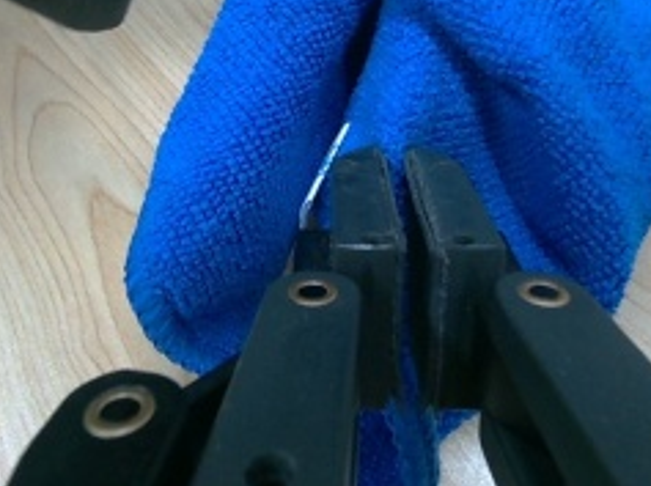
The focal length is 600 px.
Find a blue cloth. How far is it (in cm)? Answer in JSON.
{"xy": [443, 17], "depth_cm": 12.0}
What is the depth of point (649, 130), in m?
0.117
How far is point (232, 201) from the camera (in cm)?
9.9
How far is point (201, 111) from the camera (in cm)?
10.5
